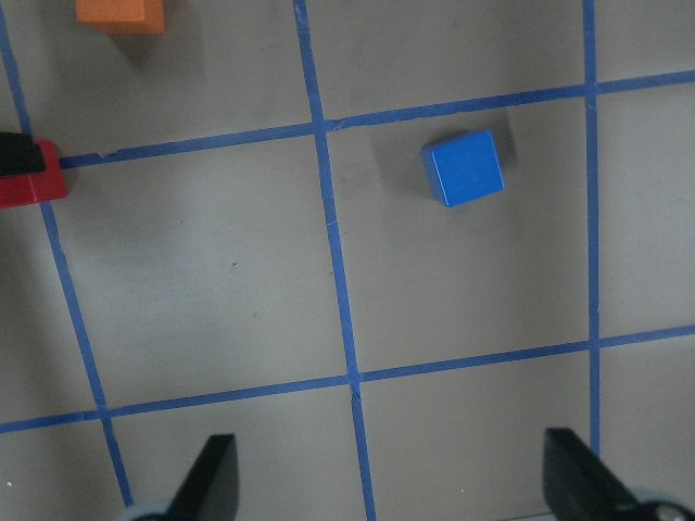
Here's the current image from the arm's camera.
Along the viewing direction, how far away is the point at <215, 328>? 474 mm
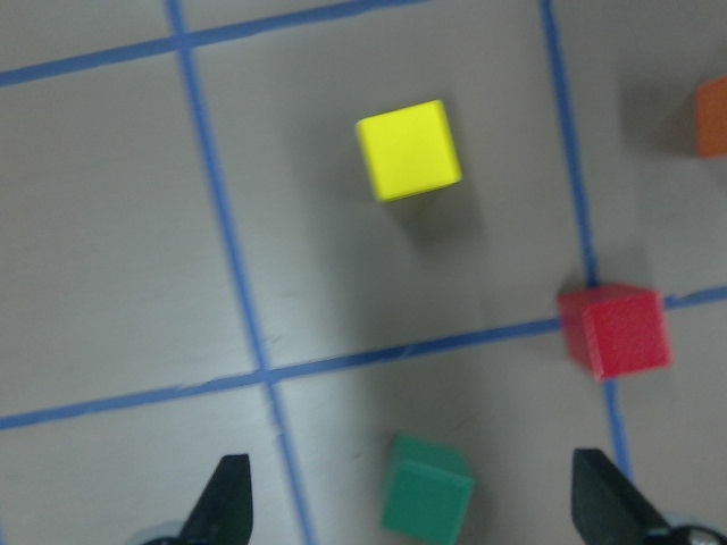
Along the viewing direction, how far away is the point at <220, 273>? 411 mm
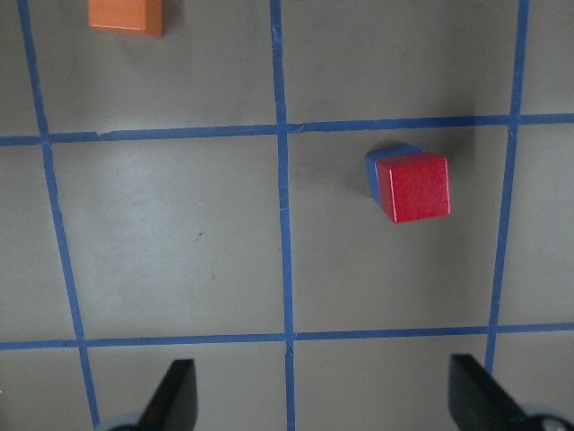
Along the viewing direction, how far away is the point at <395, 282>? 473 mm
